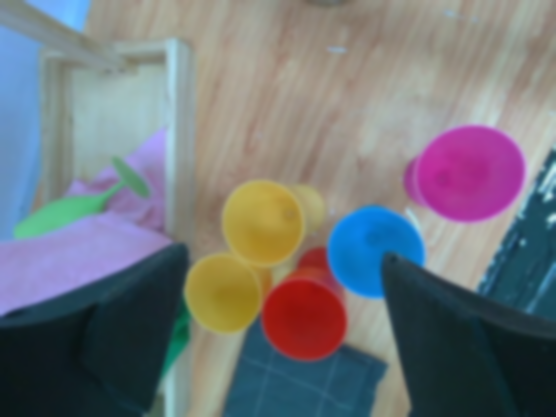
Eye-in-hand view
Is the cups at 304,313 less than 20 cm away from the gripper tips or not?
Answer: nope
